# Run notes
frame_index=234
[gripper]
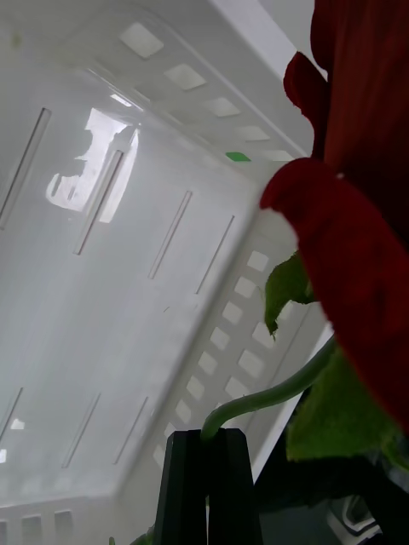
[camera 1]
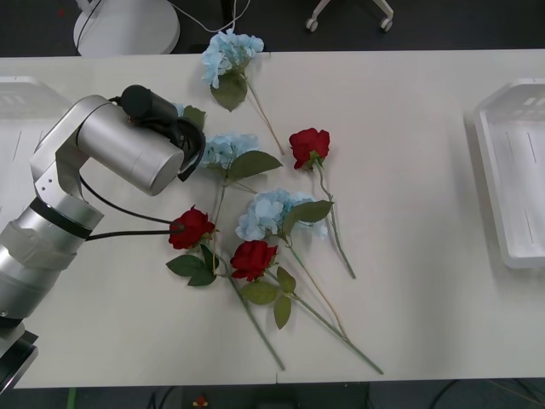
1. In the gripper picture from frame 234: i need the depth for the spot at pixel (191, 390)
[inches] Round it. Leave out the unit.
12
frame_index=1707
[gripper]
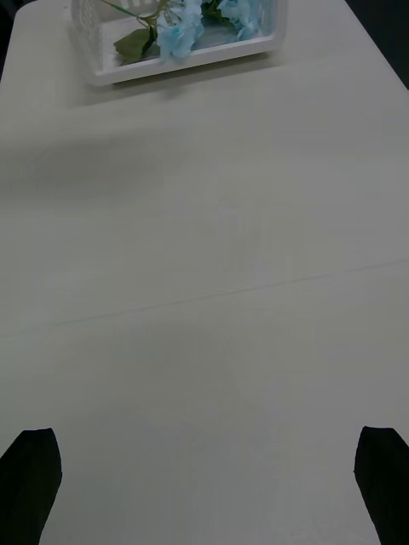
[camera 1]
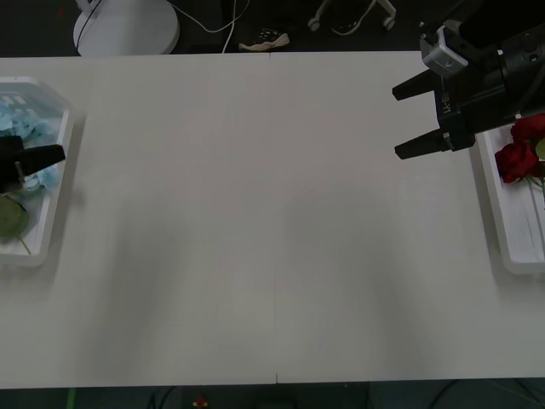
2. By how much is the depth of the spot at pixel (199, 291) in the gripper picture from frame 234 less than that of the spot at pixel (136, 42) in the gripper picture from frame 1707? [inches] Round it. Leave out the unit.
13
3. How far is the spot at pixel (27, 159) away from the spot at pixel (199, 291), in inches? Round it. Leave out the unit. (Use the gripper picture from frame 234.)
6
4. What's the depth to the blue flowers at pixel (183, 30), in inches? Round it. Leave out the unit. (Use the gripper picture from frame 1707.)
22
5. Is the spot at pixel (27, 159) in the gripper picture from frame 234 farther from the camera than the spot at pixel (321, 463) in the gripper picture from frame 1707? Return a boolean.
False
